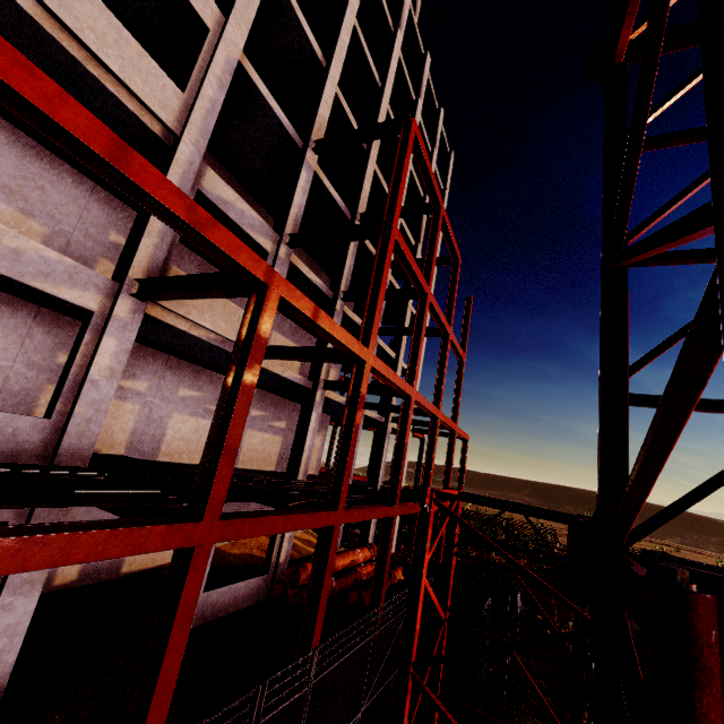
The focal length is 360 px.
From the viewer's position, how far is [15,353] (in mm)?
9344

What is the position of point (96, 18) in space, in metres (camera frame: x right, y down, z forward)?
(-5.21, -6.74, 7.11)

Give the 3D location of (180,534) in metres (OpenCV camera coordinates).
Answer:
(-2.39, 2.27, 4.76)

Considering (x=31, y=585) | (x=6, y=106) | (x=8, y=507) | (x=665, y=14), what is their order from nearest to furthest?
(x=665, y=14) → (x=6, y=106) → (x=8, y=507) → (x=31, y=585)

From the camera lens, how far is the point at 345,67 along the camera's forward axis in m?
18.0

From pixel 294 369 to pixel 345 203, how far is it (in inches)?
409

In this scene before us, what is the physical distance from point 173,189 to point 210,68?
7.46 metres

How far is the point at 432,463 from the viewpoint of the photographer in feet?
51.7

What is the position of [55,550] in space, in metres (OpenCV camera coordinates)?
(-2.99, 1.84, 3.53)

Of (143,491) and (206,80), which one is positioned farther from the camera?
(206,80)

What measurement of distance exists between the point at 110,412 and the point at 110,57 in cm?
926

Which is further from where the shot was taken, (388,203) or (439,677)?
(388,203)

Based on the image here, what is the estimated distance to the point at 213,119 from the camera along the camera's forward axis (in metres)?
9.43

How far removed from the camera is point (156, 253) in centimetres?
827

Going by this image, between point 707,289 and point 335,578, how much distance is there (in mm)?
15304

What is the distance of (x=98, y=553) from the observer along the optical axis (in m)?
3.88

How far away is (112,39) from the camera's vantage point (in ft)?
24.2

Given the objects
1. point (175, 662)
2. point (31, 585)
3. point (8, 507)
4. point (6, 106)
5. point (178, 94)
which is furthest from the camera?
point (178, 94)

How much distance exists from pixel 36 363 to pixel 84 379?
4175 mm

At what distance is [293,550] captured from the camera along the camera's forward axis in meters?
18.4

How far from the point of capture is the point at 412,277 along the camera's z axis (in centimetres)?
1312

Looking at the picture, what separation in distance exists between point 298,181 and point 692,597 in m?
14.1

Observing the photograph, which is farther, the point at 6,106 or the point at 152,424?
the point at 152,424
